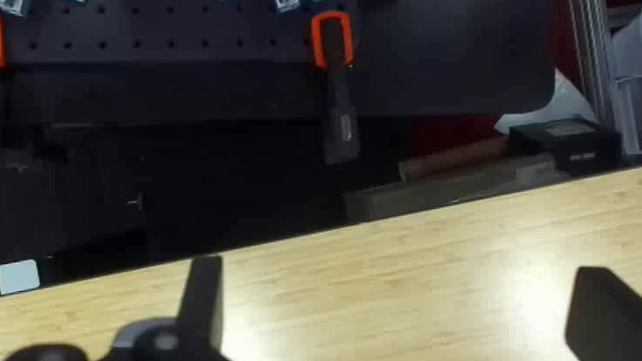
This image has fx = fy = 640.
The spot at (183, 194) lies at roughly 146.7 cm from the camera.
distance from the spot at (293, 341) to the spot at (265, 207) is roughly 96.7 cm
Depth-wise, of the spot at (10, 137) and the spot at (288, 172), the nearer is the spot at (10, 137).
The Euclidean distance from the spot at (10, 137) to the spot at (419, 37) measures 37.8 cm.
